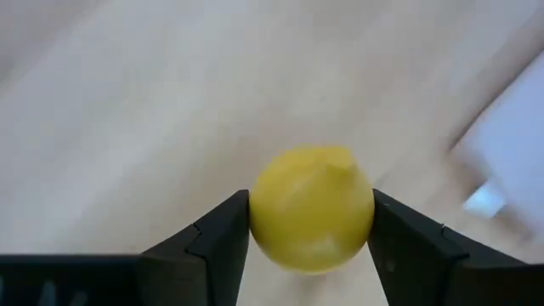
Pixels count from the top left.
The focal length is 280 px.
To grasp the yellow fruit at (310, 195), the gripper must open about 4.0cm.
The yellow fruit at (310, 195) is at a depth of 8.3cm.
